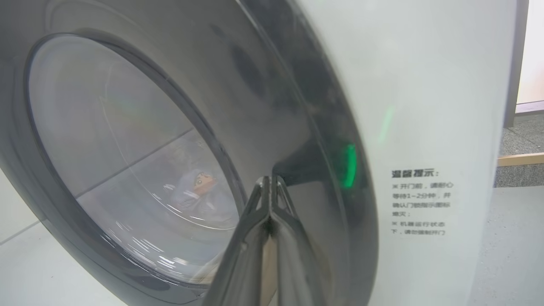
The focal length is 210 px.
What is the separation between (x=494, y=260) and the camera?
47.8 cm
